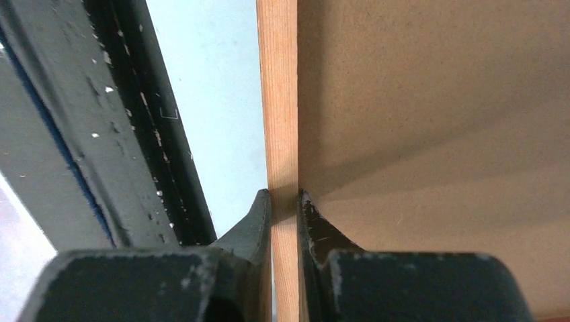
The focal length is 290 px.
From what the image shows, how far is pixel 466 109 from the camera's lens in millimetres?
170

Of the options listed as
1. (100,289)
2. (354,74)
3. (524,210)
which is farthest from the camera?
(524,210)

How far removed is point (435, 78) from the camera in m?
0.159

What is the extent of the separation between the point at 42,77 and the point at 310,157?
0.183 metres

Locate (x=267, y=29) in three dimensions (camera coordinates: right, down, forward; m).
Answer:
(-0.007, -0.051, 0.109)

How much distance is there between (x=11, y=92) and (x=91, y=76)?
0.188 ft

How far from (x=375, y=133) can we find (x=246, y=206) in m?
0.117

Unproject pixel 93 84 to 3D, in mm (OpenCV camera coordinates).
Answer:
(-128, -52, 189)

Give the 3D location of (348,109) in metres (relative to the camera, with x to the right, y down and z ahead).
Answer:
(0.034, -0.030, 0.162)

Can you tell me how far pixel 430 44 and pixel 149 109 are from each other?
181 mm

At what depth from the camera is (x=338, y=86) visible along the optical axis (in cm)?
15.5

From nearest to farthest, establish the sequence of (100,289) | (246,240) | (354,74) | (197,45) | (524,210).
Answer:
(100,289), (246,240), (354,74), (197,45), (524,210)

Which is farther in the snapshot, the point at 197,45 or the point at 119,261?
the point at 197,45

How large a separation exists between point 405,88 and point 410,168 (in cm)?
5.3

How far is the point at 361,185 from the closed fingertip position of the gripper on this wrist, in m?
0.063

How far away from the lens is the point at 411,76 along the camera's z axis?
6.20 inches

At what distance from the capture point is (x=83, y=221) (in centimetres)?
24.4

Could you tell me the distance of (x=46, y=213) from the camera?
0.241 metres

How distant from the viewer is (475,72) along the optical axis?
160 millimetres

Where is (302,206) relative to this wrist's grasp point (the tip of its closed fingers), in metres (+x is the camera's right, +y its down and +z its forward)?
(0.007, 0.001, -0.033)

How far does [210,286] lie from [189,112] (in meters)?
0.182

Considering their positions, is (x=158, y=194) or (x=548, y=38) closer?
(x=548, y=38)

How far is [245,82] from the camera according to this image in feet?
0.606

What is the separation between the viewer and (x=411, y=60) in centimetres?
15.3

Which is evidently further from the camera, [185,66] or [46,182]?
[46,182]

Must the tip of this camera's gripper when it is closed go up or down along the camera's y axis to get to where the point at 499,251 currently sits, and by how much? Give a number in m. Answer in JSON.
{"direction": "down", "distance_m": 0.054}

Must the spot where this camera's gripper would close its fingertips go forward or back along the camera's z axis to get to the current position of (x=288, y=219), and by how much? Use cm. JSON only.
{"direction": "back", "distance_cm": 4.7}
